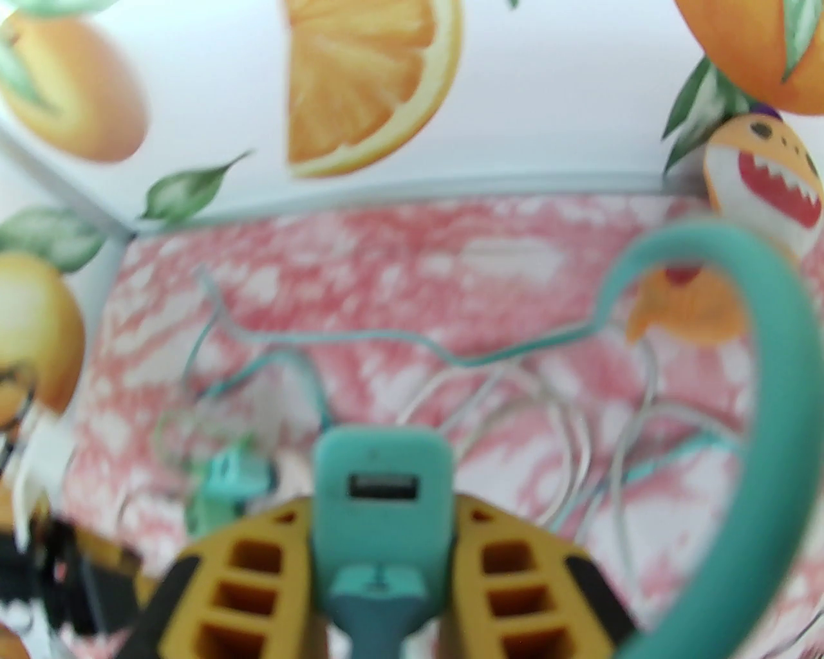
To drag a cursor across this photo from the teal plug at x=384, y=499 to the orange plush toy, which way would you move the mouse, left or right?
right
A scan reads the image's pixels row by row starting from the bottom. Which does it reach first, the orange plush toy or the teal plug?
the teal plug
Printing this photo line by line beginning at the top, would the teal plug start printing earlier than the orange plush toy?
no
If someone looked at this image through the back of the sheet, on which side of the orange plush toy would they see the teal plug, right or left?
right
